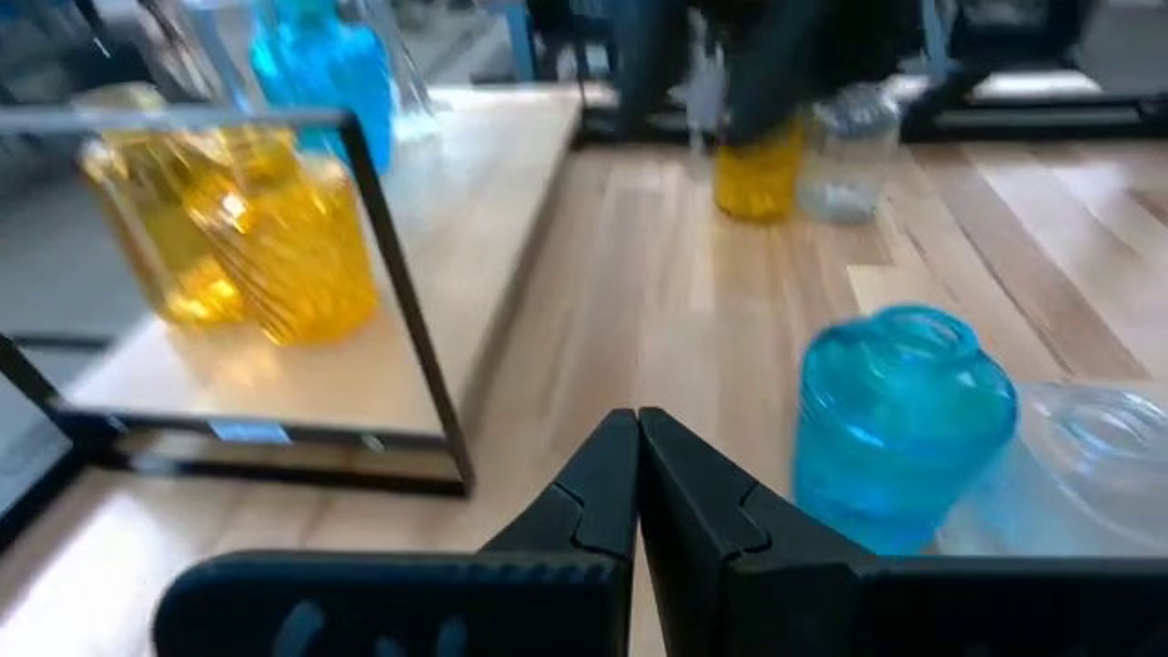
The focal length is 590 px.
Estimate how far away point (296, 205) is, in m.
0.268
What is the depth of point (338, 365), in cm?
28.7
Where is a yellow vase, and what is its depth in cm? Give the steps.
Position in the image: (756, 170)
Endpoints: (714, 171), (798, 171)
Apparent size = 798 - 714 = 84 px
Actual size ≈ 6.1 cm
Distance = focal length × actual size / apparent size = 590 × 6.1 / 84 = 42.8 cm
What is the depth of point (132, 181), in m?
0.274
